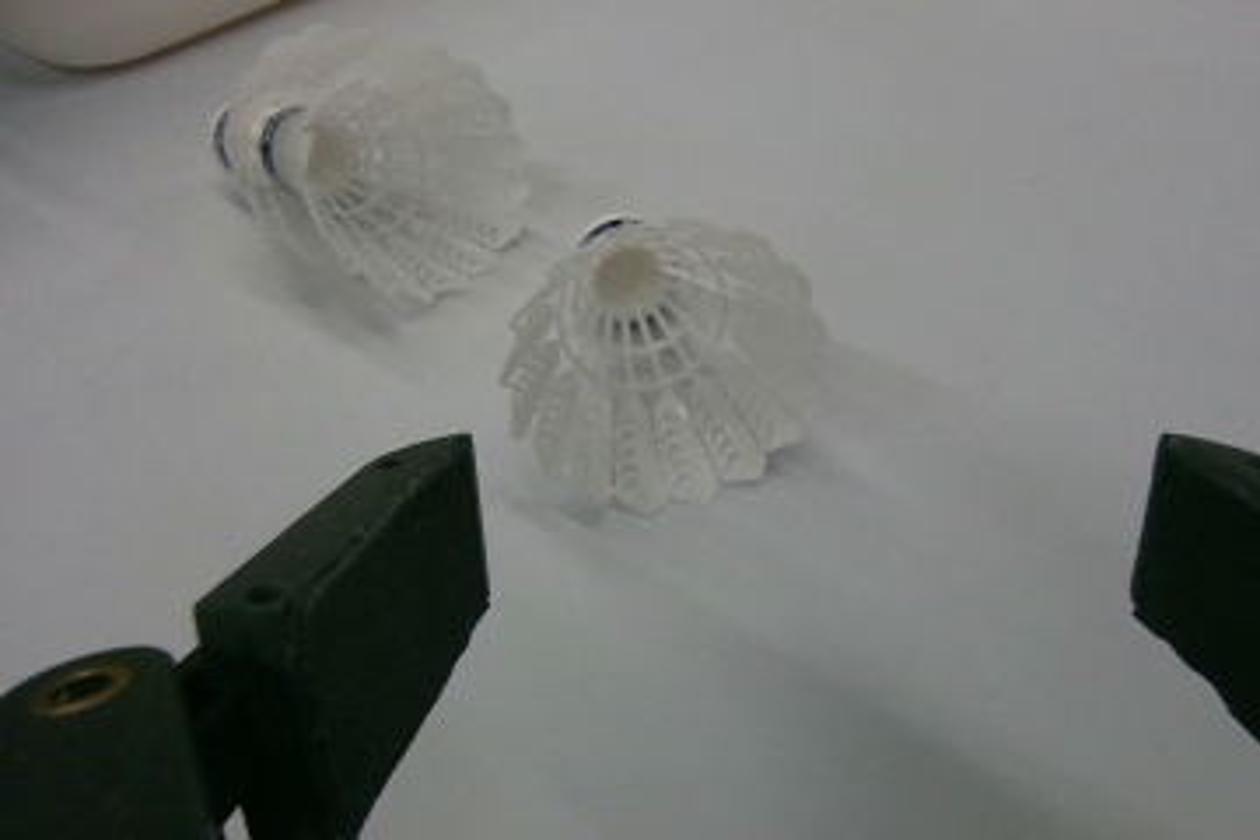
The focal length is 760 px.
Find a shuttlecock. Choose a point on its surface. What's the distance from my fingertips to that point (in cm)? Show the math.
Where the fingertips would meet: at (800, 463), depth ≈ 11.2 cm
Shuttlecock: at (362, 131), depth ≈ 21.7 cm
Forward = object depth - fingertip depth = 21.7 - 11.2 = 10.5 cm
Right of the fingertips ≈ -11.7 cm
Down from the fingertips ≈ -8.9 cm
Straight-line distance = sqrt(forward^2 + right^2 + down^2) = sqrt(10.5^2 + (-11.7)^2 + (-8.9)^2) = 18.1 cm
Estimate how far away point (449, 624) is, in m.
0.09
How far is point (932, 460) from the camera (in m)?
0.17
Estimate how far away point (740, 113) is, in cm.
27.3
